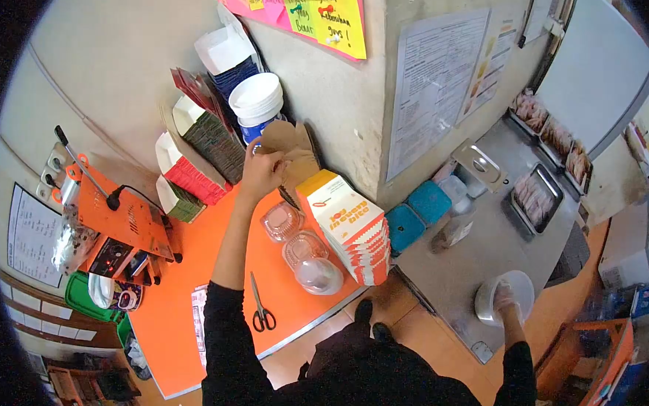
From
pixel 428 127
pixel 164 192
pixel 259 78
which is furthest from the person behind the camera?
pixel 164 192

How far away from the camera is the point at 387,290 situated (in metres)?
1.312

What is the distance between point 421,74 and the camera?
212mm

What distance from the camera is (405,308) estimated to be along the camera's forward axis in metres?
1.208

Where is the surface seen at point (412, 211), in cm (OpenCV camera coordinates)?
(24.3, 2.3, 59.7)

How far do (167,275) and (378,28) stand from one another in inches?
40.94

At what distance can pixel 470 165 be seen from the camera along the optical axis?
23.07 inches

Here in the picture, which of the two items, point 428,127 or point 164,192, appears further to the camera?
point 164,192

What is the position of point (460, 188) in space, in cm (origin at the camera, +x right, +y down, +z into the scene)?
(42.3, -4.4, 61.4)

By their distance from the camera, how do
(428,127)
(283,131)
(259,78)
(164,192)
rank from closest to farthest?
(428,127), (259,78), (283,131), (164,192)

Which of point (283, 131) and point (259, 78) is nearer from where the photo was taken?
point (259, 78)

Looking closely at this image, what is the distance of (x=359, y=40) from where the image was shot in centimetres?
16.0

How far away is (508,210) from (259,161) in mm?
808

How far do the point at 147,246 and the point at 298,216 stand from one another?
0.564 m

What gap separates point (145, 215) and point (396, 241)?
3.008 ft

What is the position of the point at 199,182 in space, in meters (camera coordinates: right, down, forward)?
(-0.436, -0.071, 0.700)

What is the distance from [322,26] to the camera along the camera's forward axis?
0.178m

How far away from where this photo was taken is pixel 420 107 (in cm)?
27.2

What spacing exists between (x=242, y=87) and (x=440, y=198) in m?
0.613

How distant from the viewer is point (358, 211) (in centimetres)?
45.4

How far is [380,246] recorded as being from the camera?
0.429 meters

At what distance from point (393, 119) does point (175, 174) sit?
655mm

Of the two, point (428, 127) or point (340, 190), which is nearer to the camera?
point (428, 127)
